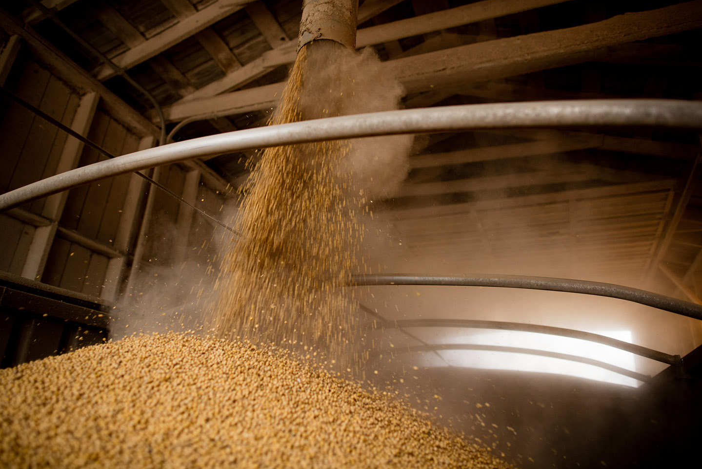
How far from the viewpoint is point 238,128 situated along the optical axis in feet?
12.6

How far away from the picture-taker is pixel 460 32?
119 inches

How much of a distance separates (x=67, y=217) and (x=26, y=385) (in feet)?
7.53

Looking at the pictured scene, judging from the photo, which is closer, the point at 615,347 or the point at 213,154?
the point at 213,154

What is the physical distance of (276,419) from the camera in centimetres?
96

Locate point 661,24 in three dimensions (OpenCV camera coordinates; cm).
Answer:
(174, -118, 212)

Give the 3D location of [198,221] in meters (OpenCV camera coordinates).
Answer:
(-1.59, -0.14, 3.90)

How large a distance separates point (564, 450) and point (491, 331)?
451 cm

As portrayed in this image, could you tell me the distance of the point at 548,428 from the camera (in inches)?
66.2

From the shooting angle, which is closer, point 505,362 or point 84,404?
point 84,404

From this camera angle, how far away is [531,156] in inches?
153

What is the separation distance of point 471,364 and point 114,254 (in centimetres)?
329

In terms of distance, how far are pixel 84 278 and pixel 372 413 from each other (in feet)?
8.79

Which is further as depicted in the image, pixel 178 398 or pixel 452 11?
pixel 452 11

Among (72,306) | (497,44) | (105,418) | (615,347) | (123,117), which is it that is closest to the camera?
(105,418)

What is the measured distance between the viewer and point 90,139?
2990 millimetres

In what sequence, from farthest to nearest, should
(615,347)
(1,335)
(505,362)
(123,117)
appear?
(505,362) → (123,117) → (615,347) → (1,335)

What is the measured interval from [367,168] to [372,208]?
215cm

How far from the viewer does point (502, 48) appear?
2395mm

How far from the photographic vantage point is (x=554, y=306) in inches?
284

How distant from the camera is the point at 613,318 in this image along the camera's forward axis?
754 cm

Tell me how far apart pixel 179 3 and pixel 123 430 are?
10.2ft

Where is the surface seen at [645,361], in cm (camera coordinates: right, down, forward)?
(575, 248, 744)
